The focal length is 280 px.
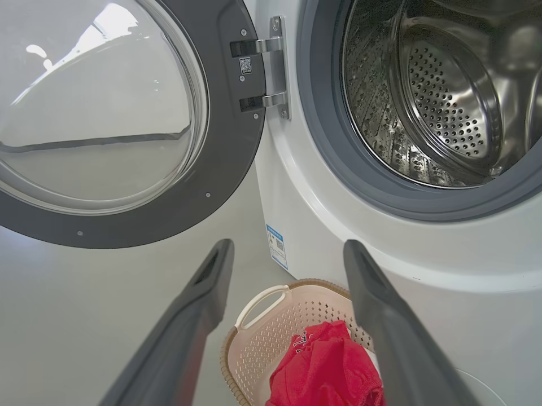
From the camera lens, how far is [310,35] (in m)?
0.336

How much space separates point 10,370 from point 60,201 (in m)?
0.379

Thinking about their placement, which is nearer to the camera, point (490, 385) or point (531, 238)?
point (531, 238)

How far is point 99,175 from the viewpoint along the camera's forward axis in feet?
1.231

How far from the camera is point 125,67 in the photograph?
12.48 inches

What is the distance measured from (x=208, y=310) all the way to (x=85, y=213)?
1.335 ft

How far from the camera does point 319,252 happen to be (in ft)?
1.578

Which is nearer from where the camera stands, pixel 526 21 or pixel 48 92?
pixel 48 92

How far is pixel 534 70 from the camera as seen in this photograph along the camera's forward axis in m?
0.388

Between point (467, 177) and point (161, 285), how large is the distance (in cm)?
70.9

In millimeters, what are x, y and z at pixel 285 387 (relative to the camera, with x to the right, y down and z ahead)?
(19, 240, 355)

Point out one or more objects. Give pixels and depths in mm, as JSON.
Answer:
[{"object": "steel drum", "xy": [443, 96], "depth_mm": 509}, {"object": "basket", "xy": [258, 344], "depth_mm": 427}]

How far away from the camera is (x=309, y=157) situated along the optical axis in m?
0.427

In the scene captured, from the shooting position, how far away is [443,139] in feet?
1.769

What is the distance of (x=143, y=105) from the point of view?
34.5cm

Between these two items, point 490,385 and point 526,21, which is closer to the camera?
point 490,385

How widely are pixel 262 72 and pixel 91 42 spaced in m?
0.205

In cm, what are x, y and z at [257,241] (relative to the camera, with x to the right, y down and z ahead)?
(-3.6, 10.9, 77.2)
